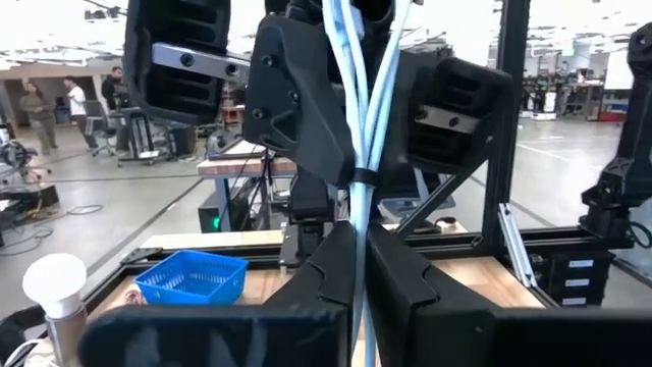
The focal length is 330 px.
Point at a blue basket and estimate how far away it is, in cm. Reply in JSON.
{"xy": [196, 278], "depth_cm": 62.3}
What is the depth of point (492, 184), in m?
0.62
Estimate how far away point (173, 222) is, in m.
3.15
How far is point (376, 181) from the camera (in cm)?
10.4
